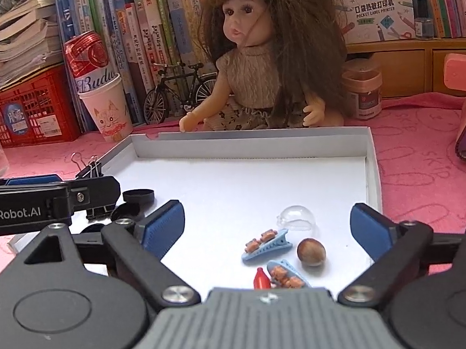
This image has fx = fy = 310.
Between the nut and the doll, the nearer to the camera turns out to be the nut.
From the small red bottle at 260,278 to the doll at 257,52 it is 26 cm.
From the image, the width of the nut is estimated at 2 cm.
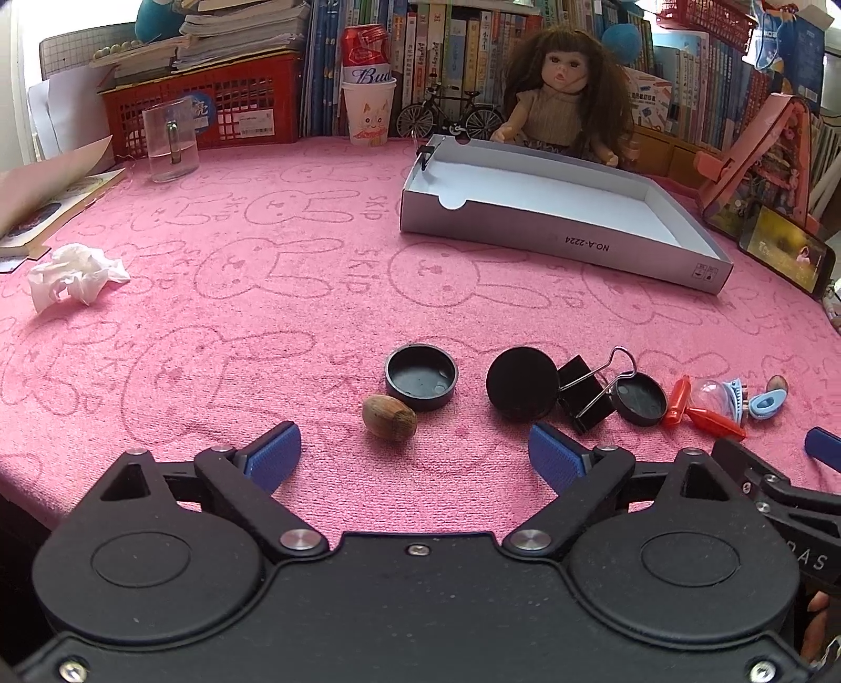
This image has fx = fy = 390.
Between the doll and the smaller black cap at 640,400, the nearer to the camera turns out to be the smaller black cap.
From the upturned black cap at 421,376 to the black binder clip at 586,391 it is 8 cm.
